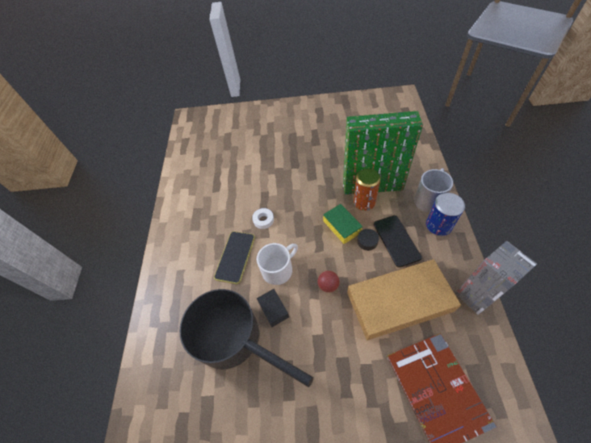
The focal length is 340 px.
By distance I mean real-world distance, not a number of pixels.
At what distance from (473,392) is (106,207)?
6.529ft

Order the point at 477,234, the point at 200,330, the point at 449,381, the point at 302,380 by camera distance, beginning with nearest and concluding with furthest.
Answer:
the point at 302,380 < the point at 449,381 < the point at 200,330 < the point at 477,234

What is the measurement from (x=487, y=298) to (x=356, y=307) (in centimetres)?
29.4

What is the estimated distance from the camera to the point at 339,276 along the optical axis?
905 mm

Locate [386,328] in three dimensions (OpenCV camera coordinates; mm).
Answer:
(211, 249, 770)

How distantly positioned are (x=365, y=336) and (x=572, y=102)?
2312mm

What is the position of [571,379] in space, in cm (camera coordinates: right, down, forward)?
(107.5, 61.7, 128.5)

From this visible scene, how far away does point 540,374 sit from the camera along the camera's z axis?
4.276 feet

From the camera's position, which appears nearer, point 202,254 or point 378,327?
point 378,327

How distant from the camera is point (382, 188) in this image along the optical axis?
1034mm

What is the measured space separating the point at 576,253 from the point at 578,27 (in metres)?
1.18

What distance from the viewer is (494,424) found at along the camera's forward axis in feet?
2.24

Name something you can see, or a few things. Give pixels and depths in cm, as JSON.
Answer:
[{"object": "phone", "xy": [234, 257], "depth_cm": 95.4}, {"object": "block", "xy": [273, 307], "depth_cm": 83.7}, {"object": "can", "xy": [366, 189], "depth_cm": 92.7}, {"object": "mug", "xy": [275, 261], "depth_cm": 94.1}]

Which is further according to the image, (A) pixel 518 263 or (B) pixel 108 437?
(B) pixel 108 437

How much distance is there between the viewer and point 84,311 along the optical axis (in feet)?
5.29

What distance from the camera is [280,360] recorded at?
27.31 inches

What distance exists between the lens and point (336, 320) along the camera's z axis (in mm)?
839

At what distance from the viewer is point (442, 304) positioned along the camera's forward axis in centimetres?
79.0
